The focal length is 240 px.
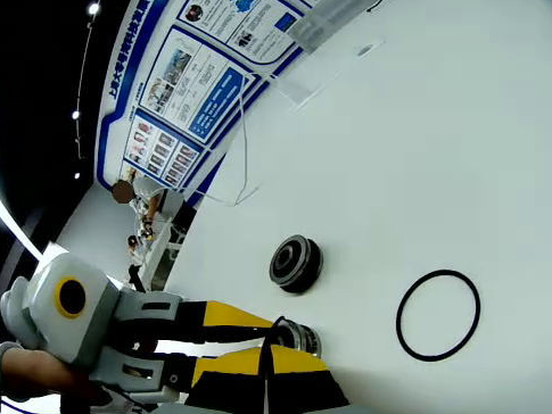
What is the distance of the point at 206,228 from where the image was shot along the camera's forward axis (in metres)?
0.558

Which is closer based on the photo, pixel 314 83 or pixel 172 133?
pixel 314 83

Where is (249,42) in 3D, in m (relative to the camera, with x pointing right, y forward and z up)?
(-0.211, 1.779, 1.474)

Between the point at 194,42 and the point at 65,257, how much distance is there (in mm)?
2399

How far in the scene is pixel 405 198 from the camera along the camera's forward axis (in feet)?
0.459

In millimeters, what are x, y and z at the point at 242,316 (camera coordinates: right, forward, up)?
(-20, 138, -68)

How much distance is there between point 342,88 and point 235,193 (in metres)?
0.294

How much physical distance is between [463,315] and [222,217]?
449 millimetres

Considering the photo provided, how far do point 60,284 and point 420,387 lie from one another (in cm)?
20.7

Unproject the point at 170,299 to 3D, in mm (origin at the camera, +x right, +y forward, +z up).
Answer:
(-76, 152, -65)

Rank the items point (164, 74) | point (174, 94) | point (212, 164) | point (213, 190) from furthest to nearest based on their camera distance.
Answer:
1. point (212, 164)
2. point (174, 94)
3. point (164, 74)
4. point (213, 190)

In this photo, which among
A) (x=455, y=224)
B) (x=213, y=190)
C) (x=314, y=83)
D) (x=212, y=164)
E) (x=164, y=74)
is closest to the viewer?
(x=455, y=224)

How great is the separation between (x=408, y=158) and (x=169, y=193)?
8.067ft

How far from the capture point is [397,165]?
162mm

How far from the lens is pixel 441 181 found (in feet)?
0.400

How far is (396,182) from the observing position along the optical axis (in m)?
0.155

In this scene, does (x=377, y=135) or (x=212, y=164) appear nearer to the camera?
(x=377, y=135)

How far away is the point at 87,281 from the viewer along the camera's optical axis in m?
0.124

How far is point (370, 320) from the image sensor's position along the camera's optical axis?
11.2 cm

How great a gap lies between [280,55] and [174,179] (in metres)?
2.334

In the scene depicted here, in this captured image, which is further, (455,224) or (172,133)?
(172,133)

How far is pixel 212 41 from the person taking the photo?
1785mm

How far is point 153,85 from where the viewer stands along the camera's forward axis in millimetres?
2203
